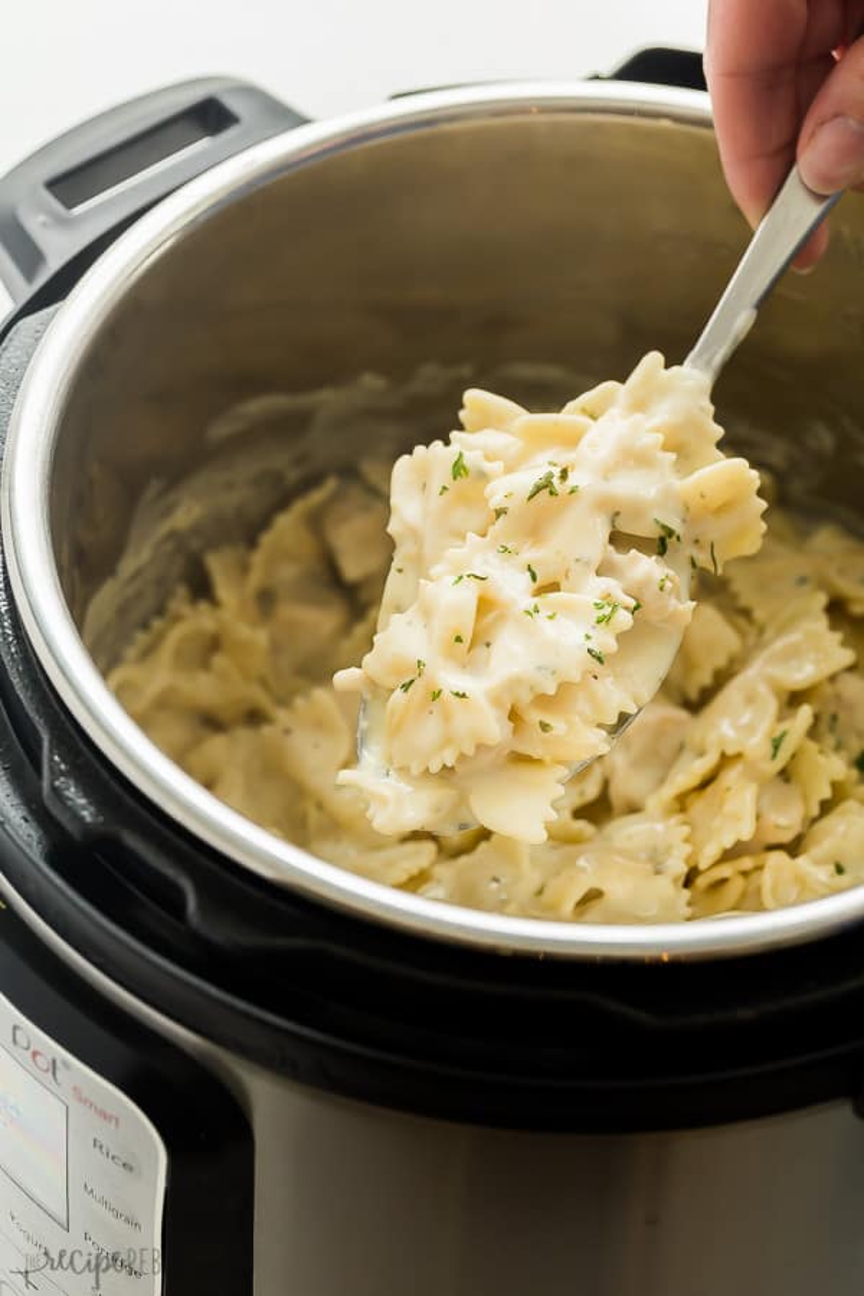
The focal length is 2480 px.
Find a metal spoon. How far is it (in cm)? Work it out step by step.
Position in the image: (732, 321)
Opposite edges: (357, 753), (807, 189)
Size in pixels = sqrt((807 - 357)^2 + (753 - 189)^2) = 722 px
True size: about 15.5 cm
Depth = focal length * true size / size in pixels = 2480 * 15.5 / 722 = 53.2 cm
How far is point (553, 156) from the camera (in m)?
0.58
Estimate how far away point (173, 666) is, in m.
0.61
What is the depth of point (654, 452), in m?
0.52
